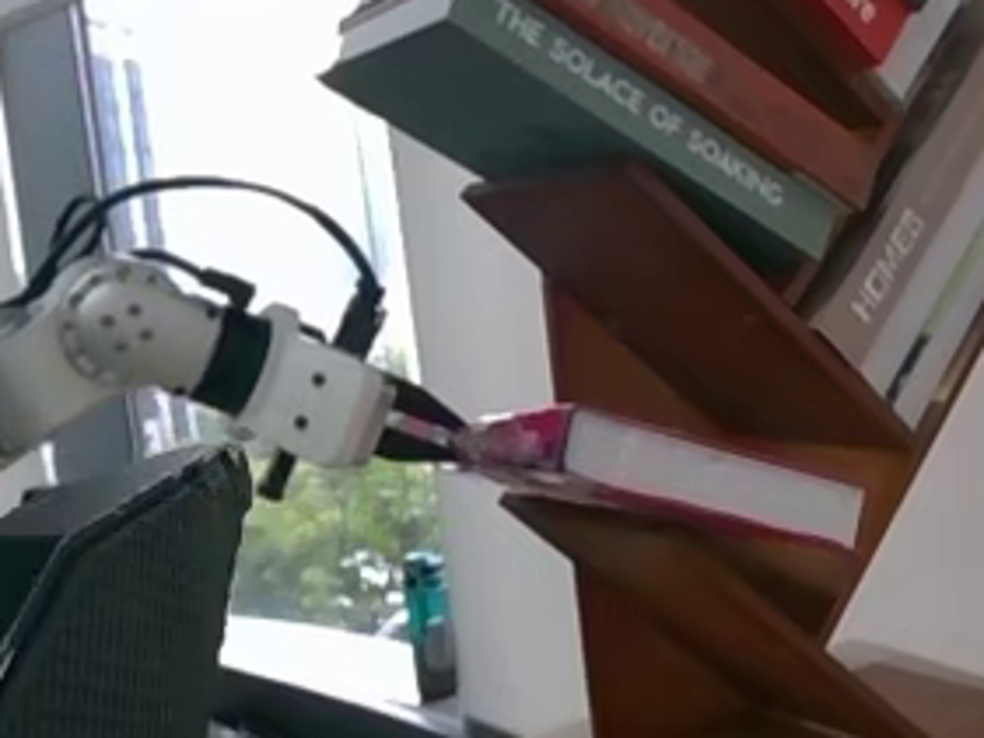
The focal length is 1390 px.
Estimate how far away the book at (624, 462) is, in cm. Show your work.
True size ≈ 17.9 cm
Endpoints: (463, 433), (862, 507)
Size in the image = √((862 - 463)² + (507 - 433)²) = 406 px
Distance from the camera = focal length × true size / size in the image = 1390 × 17.9 / 406 = 61.3 cm
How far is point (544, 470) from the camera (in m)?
0.555
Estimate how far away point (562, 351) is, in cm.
79.2
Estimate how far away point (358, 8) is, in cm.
58.1
